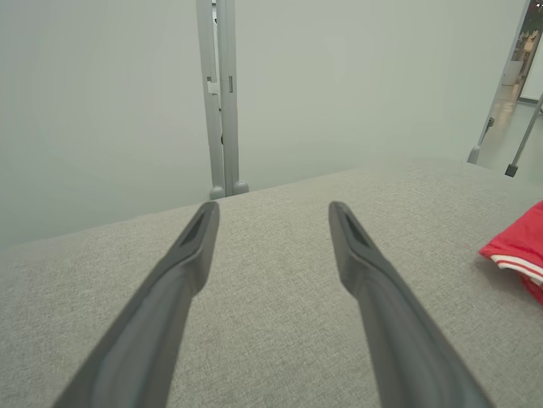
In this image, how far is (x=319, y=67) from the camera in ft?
2.226

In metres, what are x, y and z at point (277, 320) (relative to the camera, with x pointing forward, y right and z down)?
(0.218, 0.005, 0.091)

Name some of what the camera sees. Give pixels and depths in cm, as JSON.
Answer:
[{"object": "metal post", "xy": [229, 113], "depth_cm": 63.1}]

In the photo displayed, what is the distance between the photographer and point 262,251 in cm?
28.9

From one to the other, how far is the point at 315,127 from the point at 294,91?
12.3 cm

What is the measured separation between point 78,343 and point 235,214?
20.8 centimetres

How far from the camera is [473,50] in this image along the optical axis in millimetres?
854

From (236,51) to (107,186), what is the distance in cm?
39.8

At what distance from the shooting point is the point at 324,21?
62.8 cm

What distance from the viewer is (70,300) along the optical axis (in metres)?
0.228

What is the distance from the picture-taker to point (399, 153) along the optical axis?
962 mm

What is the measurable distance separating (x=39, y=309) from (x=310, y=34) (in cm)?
69.4

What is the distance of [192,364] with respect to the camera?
0.613ft

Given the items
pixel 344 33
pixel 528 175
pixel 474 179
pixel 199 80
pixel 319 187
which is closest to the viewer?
pixel 319 187

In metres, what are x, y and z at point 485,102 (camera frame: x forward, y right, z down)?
(0.984, 0.772, -0.365)

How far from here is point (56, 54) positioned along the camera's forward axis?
0.433 meters

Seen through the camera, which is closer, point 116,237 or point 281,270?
point 281,270

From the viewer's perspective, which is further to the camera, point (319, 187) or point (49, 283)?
point (319, 187)
